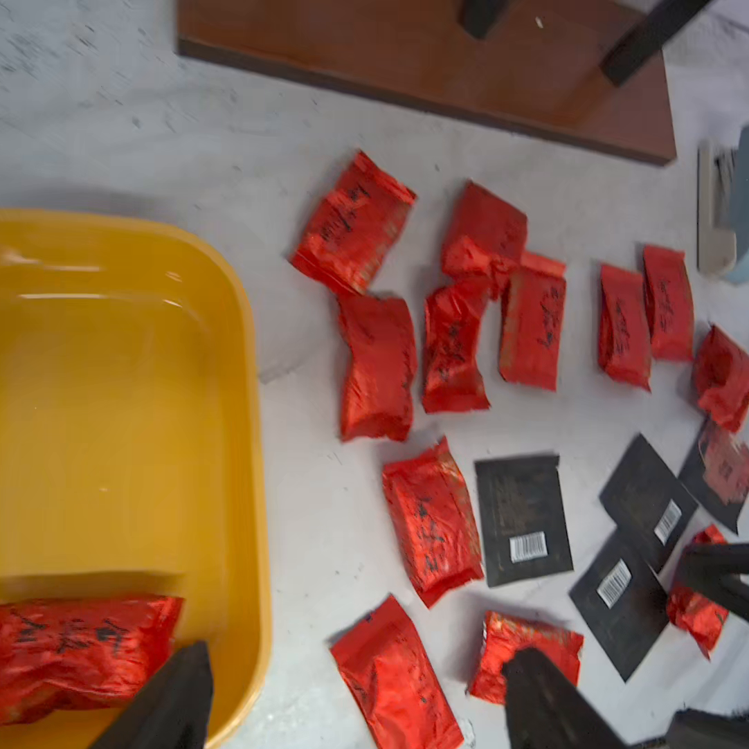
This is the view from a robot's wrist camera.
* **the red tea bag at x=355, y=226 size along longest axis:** 9.4 centimetres
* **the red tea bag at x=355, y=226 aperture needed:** 5.5 centimetres
